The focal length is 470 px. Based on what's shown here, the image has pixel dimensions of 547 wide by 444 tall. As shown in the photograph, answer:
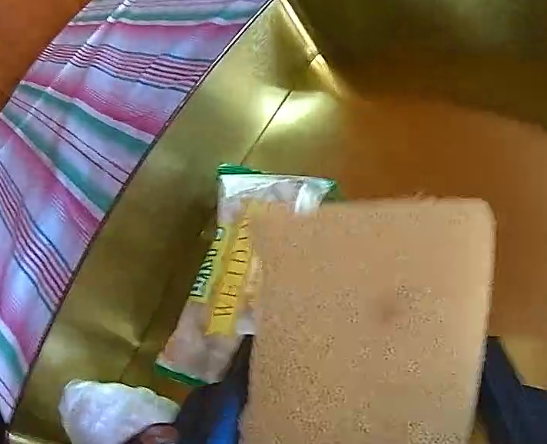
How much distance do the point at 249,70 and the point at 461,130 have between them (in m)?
0.114

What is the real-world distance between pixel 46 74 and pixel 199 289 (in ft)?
1.780

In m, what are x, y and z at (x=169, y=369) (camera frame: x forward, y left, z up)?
(0.187, 0.045, -0.060)

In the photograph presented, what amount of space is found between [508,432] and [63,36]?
762 millimetres

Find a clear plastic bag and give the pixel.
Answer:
(107, 414)

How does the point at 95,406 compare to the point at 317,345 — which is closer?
the point at 317,345

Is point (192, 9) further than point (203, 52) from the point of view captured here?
Yes

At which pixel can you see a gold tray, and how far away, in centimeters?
(525, 30), 17.7 centimeters

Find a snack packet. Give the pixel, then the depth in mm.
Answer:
(226, 268), 183 mm

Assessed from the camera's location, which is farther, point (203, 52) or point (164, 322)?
point (203, 52)

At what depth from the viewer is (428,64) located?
0.222 meters

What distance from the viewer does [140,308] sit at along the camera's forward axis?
22.6cm

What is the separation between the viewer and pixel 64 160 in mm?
382

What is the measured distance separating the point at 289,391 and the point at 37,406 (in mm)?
149

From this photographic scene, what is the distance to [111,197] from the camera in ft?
1.044

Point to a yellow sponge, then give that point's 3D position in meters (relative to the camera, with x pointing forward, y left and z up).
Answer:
(366, 388), at (0.092, -0.018, -0.034)

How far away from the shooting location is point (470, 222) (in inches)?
3.67

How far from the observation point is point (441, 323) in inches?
3.49

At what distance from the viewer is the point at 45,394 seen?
0.188 m

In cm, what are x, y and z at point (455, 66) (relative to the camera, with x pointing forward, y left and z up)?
(21.1, -8.8, 7.8)

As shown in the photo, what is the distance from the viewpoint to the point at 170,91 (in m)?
0.348
